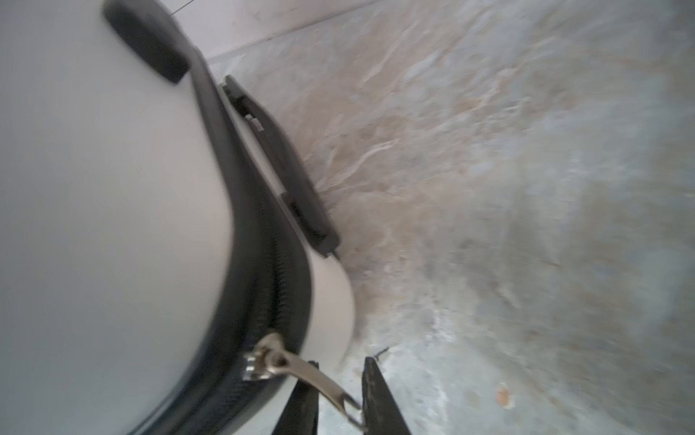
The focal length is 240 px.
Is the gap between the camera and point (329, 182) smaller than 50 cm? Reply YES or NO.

YES

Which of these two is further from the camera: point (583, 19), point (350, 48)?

That would be point (350, 48).

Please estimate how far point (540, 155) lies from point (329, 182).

Estimated: 16.0 cm.

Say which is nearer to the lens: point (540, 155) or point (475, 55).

Point (540, 155) is closer.

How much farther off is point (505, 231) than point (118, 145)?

Point (505, 231) is farther by 9.2 cm.

